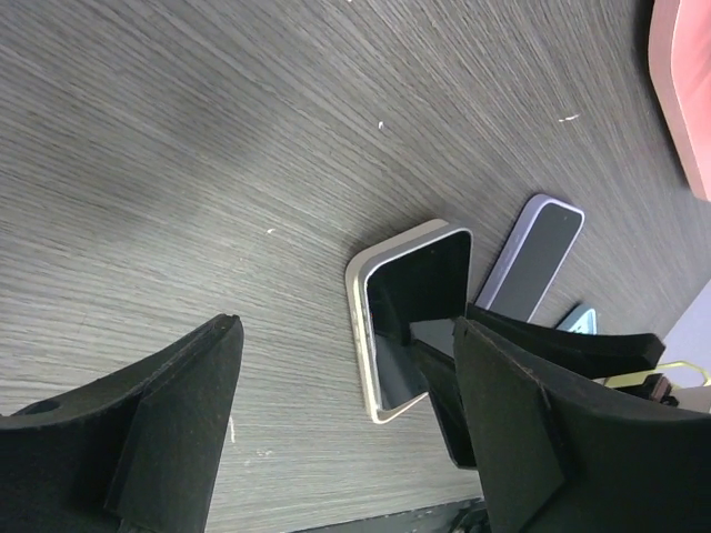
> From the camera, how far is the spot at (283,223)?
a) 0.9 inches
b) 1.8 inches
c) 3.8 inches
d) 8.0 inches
d
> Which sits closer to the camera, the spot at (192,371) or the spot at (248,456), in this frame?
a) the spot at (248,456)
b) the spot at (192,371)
b
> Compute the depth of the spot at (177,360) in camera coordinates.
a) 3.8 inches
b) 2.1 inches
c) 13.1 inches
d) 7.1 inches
a
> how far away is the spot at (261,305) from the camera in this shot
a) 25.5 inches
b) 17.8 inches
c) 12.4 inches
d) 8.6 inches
d
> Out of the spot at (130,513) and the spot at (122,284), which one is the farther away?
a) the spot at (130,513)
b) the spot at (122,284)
b
